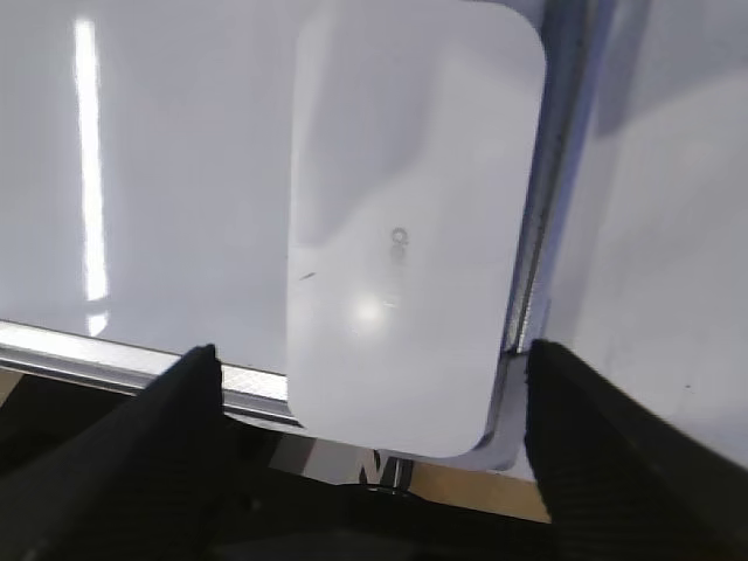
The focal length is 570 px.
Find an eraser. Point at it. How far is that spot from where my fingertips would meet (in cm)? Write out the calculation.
Where the fingertips would meet: at (371, 379), depth ≈ 12.1 cm
Eraser: at (415, 223), depth ≈ 15.2 cm
Forward = object depth - fingertip depth = 15.2 - 12.1 = 3.1 cm
Right of the fingertips ≈ 1.1 cm
Down from the fingertips ≈ -3.5 cm
Distance = √(forward² + right² + down²) = √(3.1² + 1.1² + (-3.5)²) = 4.8 cm
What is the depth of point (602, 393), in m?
0.094
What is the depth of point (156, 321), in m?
0.216
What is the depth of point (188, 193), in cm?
20.2
